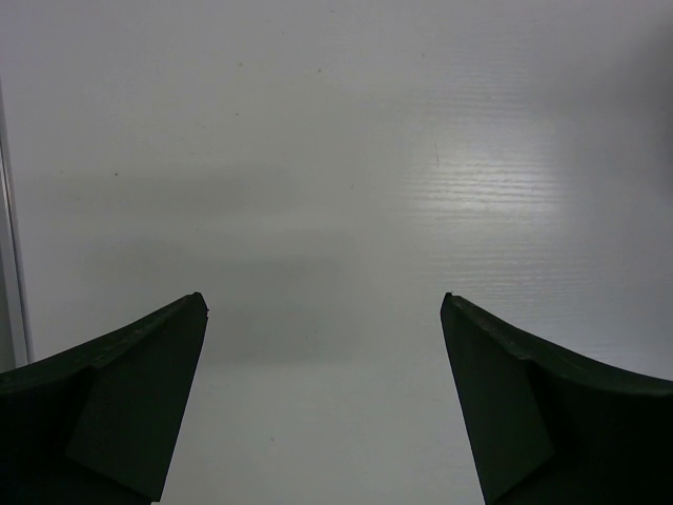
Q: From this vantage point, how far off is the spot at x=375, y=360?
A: 28.4 cm
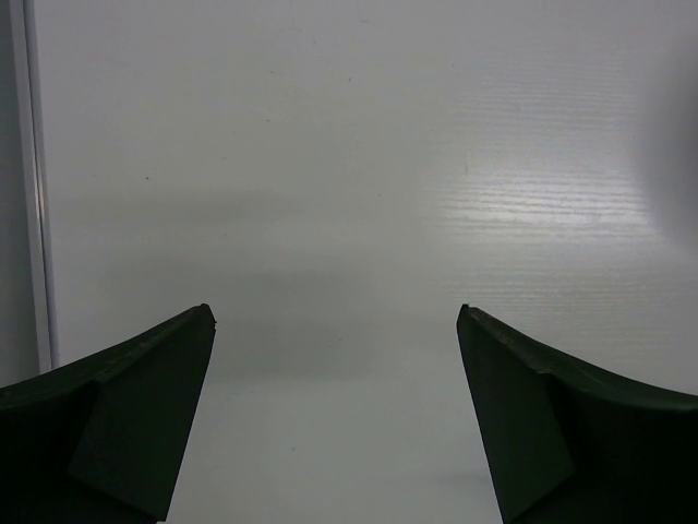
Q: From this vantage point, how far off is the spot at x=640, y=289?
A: 27.6 cm
